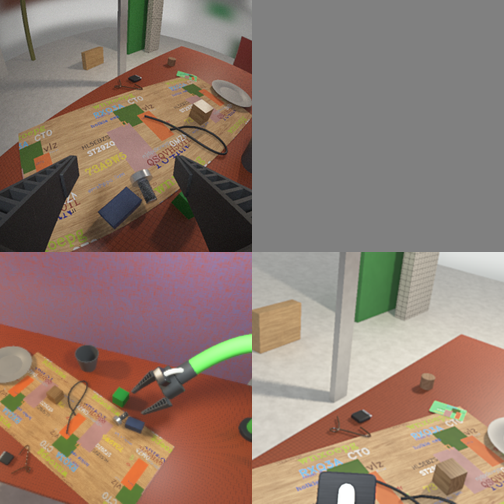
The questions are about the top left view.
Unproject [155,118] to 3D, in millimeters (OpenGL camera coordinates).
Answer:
(75, 19, -374)

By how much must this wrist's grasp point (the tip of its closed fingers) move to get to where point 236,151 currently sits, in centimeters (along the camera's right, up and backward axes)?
(27.8, -3.3, -19.8)

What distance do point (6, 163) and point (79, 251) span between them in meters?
0.26

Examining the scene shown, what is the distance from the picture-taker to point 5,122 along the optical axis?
1.29m

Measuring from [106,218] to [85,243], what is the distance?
64mm

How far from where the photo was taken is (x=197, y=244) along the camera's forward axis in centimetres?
17.5

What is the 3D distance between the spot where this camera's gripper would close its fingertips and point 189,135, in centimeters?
26.9

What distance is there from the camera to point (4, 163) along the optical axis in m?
0.27

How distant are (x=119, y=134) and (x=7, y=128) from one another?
4.919 feet

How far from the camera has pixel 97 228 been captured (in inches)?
7.88

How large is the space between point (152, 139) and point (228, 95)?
393 millimetres

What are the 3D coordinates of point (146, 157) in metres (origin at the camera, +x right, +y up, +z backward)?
(0.042, -0.064, -0.299)

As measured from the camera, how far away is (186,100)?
444mm

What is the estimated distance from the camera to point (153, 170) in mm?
279

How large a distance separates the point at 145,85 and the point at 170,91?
3.50 inches

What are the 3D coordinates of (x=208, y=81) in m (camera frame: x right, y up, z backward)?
(0.352, 0.189, -0.560)

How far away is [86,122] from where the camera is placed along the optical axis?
0.37m

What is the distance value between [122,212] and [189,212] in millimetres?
107

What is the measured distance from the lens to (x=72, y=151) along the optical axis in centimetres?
30.5

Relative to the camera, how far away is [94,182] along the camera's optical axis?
0.850 feet
